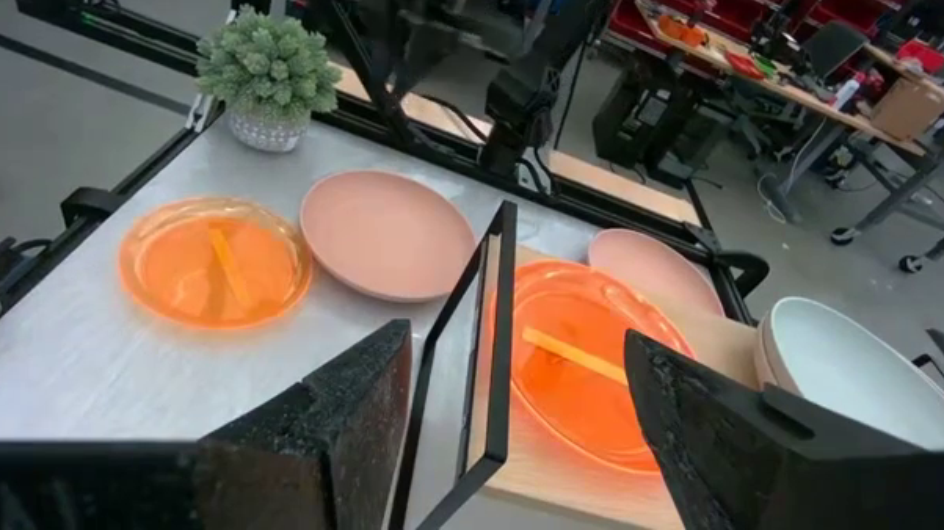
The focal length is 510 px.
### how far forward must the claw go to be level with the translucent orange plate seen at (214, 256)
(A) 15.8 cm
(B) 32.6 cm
B

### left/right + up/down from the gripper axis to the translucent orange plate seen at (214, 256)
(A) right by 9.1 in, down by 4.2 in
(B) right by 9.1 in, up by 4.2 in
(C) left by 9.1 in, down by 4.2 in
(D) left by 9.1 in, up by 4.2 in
C

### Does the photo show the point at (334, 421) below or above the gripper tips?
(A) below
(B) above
A

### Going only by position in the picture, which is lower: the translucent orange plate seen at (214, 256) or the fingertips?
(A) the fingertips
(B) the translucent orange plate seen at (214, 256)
A

